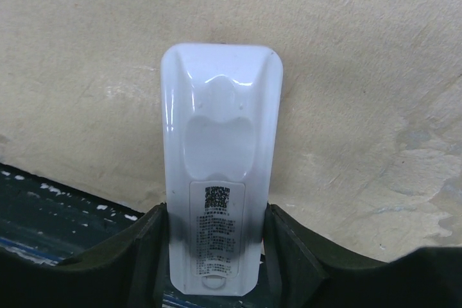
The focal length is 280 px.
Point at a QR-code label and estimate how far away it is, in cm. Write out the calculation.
Position in the image: (217, 234)
Endpoints: (195, 229), (239, 229)
Size in the image = 239 - 195 = 44 px
True size ≈ 2.1 cm
Depth = focal length * true size / size in the image = 280 * 2.1 / 44 = 13.4 cm
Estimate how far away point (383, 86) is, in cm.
13.4
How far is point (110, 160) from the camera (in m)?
0.170
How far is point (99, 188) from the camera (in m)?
0.180
